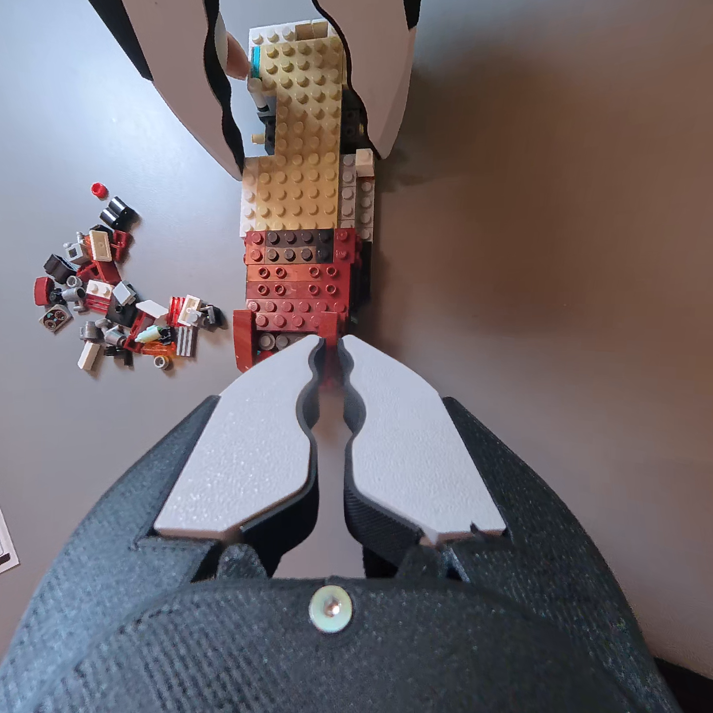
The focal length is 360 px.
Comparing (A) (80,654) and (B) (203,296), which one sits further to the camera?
(B) (203,296)

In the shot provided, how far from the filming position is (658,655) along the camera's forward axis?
161mm

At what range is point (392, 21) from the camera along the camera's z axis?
12.3cm

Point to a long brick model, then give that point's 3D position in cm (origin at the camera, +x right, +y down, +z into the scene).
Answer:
(299,197), at (-2.8, -7.5, 17.0)

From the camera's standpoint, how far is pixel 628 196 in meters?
0.176

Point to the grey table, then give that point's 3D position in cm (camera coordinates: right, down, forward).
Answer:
(553, 261), at (9.2, -4.5, 17.7)

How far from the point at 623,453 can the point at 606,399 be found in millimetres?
25

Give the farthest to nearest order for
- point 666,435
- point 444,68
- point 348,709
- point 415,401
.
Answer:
point 444,68
point 666,435
point 415,401
point 348,709

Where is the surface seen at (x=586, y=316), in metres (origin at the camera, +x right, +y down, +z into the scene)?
(0.106, -0.019, 0.174)

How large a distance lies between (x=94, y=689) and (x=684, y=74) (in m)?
0.281

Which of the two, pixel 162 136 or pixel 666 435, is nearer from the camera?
pixel 666 435

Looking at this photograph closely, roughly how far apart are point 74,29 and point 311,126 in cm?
18.3

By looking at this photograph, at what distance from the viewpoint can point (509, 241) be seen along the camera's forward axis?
180 mm

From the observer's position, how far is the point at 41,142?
0.211 metres

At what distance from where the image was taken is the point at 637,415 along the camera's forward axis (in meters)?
0.169

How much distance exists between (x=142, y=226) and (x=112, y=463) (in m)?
0.137

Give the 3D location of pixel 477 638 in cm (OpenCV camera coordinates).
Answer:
(1.6, 3.7, 4.7)

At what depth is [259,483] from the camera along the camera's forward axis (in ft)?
0.230

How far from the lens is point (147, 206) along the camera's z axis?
20.1 centimetres
